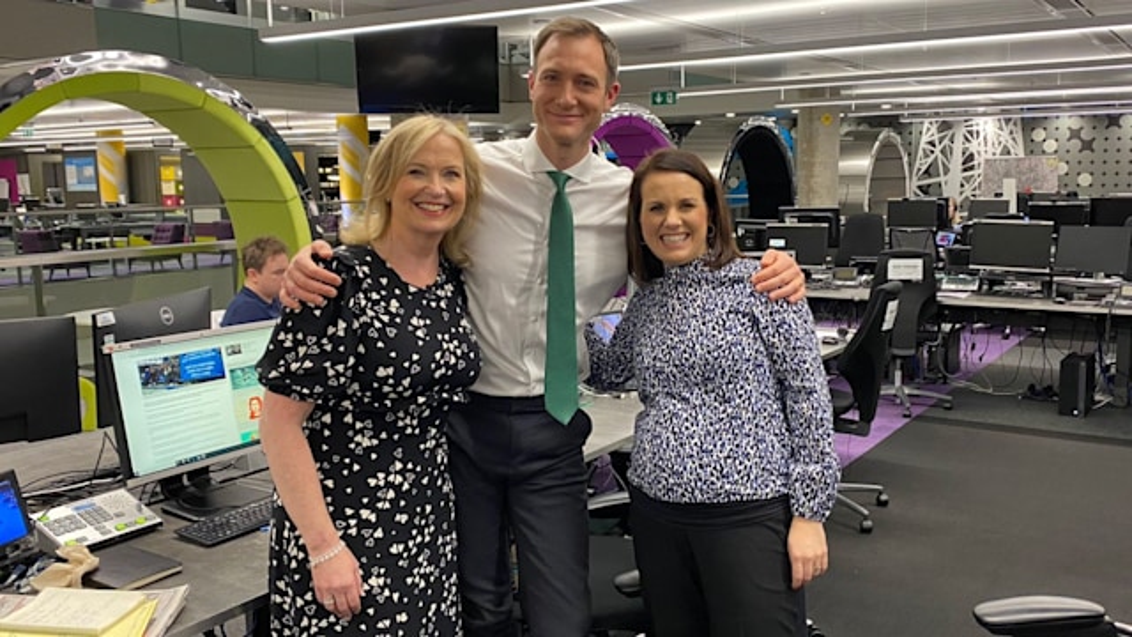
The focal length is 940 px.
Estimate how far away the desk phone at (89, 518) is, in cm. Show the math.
Edges: (41, 538), (148, 507)
Actual size across the view ≈ 27.7 cm
Size in pixels = √((148 - 41)² + (538 - 507)²) = 111 px
Depth = focal length × actual size / size in pixels = 940 × 27.7 / 111 = 234.6 cm
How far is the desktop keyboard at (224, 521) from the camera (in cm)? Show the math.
Edges: (177, 537), (273, 504)
Actual size across the view ≈ 25.8 cm
Size in pixels = √((273 - 177)² + (537 - 504)²) = 102 px
Depth = focal length × actual size / size in pixels = 940 × 25.8 / 102 = 237.8 cm
